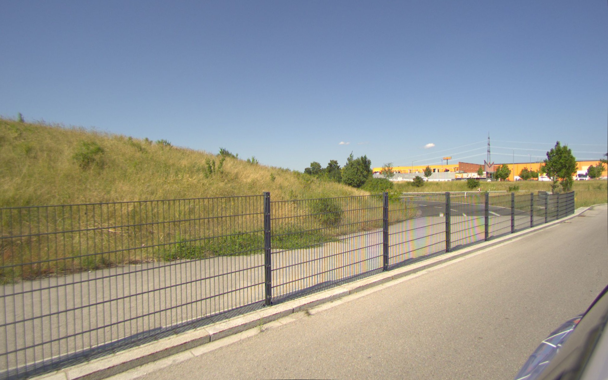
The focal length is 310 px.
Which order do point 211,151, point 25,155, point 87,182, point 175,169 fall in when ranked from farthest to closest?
point 211,151 > point 175,169 > point 25,155 > point 87,182

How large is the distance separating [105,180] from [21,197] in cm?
303

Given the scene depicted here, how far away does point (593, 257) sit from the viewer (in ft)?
22.3

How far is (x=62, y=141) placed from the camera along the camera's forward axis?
678 inches

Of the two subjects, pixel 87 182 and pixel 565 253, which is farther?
pixel 87 182

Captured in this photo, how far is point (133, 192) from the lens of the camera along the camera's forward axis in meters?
12.3

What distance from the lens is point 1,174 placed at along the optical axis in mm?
11304

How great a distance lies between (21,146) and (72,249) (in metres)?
9.81

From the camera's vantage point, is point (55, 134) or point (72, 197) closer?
point (72, 197)

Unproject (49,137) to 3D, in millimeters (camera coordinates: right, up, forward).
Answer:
(-12222, 2313, 15364)

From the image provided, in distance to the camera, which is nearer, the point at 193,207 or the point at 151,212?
the point at 151,212

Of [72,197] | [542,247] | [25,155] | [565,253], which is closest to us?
[565,253]

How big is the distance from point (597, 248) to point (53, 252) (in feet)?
41.4

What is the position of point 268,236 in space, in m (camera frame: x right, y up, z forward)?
(-1.00, -1.52, 9.88)

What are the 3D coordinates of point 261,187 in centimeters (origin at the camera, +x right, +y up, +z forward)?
(-214, -7, 1770)

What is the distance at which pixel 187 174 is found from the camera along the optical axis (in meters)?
16.8

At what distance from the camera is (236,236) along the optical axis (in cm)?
886

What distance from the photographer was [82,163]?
1430cm

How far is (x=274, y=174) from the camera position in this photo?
841 inches

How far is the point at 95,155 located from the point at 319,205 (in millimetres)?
11093

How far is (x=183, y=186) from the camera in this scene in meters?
14.5

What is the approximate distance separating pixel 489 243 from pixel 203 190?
37.6 feet

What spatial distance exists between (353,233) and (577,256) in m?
7.12
